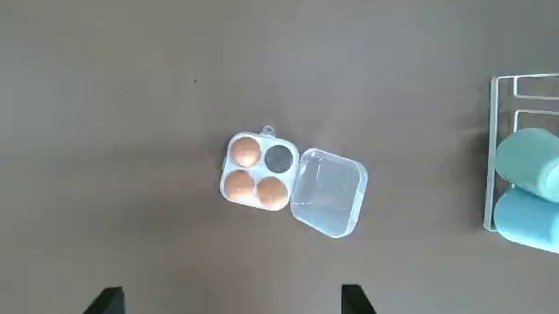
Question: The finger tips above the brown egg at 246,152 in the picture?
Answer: No

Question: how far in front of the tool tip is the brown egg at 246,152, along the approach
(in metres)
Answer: 0.36

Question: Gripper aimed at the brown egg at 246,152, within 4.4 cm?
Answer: Yes

